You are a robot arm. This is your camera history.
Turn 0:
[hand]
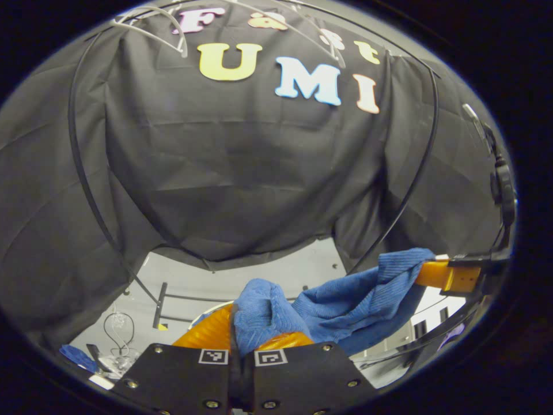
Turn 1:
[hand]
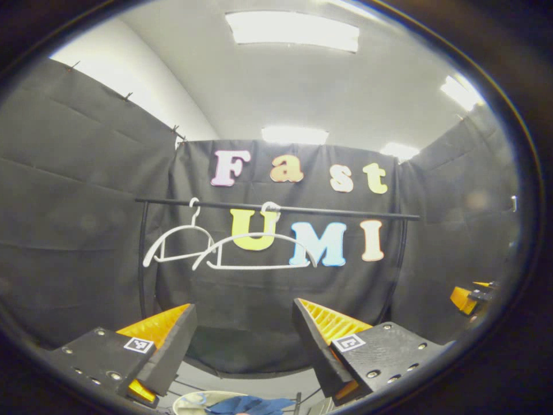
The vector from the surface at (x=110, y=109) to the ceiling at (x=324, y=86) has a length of 2553 mm.
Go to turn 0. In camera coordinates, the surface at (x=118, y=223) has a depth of 715 mm.
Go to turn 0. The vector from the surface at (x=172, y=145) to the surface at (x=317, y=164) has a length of 764 mm.
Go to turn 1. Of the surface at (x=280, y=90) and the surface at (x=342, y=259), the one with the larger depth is the surface at (x=280, y=90).
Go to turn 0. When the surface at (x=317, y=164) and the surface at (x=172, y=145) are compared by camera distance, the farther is the surface at (x=317, y=164).
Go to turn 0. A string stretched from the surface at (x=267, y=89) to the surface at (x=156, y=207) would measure 936 mm.
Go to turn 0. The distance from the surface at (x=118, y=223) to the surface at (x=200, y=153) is 633 mm.
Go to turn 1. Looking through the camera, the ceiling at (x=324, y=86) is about 2012 mm away.
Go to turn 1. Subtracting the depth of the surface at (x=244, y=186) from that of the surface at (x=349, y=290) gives -290 mm.
